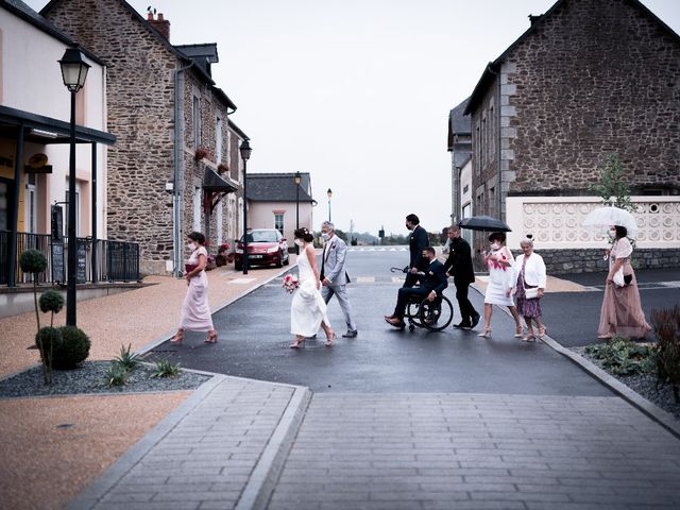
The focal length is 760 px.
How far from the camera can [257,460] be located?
5.20 meters

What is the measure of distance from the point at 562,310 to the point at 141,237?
15.5 meters

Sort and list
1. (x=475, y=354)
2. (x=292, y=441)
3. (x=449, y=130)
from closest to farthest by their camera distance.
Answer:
(x=292, y=441), (x=475, y=354), (x=449, y=130)

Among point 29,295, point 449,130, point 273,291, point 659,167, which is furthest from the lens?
point 449,130

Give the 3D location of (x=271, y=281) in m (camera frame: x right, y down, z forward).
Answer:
(-2.18, 0.83, 24.05)

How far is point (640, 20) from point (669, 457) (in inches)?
899

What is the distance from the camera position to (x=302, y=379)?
847cm

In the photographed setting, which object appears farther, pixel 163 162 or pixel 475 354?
pixel 163 162

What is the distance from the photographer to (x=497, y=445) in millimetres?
5824

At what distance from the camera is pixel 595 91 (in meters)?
25.2

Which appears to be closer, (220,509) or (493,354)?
(220,509)

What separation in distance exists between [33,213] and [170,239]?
22.1ft

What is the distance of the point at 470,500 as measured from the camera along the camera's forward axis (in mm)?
4633

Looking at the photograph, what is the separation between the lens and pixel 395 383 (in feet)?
27.3

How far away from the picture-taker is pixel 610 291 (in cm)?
1119

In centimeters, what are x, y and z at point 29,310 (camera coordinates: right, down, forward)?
(-640, 115, 1559)

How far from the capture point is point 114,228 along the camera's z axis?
2575cm

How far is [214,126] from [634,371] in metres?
25.1

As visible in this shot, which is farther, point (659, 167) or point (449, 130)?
point (449, 130)

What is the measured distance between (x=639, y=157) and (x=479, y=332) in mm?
15282

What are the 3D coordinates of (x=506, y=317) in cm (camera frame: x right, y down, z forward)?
(328, 123, 1495)

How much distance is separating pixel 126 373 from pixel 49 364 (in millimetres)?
818

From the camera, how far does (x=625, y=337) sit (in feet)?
35.1
